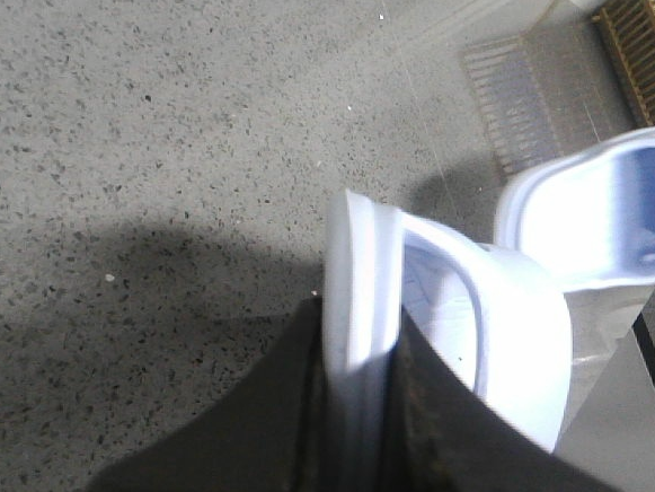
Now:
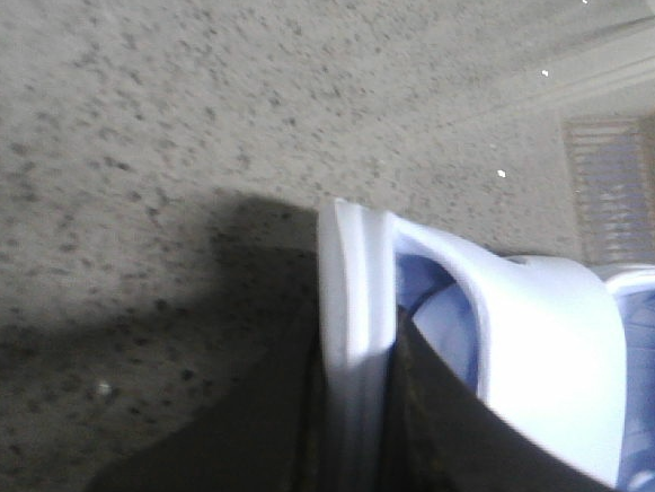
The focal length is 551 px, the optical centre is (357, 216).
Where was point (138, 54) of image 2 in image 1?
[18, 73]
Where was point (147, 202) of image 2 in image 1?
[49, 171]
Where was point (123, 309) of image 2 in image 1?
[51, 240]
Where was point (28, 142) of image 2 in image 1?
out of view
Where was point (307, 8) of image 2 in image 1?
[143, 11]
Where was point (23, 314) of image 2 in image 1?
out of view
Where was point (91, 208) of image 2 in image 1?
[12, 179]
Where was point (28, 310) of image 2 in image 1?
out of view
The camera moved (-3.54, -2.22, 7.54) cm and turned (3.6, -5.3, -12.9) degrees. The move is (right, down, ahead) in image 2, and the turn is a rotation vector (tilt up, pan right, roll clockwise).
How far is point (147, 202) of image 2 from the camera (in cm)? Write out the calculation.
In image 1: (49, 171)
Lens distortion: small
With the camera's turn undone = (49, 171) rotated by (-3.6, 5.3, 12.9) degrees = (127, 148)
Shift in y = 148 - 202 = -54 px
Pixels from centre = 148 - 216 = -68 px
Depth = (focal length × move down - pixels from centre × move ahead) / shift = (551 × (-2.22) - (-68) × 7.54) / (-54) = (-1223.22 - (-512.72)) / (-54) = -710.5 / (-54) = 13.2 cm
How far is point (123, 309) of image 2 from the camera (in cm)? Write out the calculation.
In image 1: (51, 240)
Lens distortion: small
With the camera's turn undone = (51, 240) rotated by (-3.6, 5.3, 12.9) degrees = (112, 212)
Shift in y = 212 - 309 = -97 px
Pixels from centre = 212 - 216 = -4 px
Depth = (focal length × move down - pixels from centre × move ahead) / shift = (551 × (-2.22) - (-4) × 7.54) / (-97) = (-1223.22 - (-30.16)) / (-97) = -1193.06 / (-97) = 12.3 cm
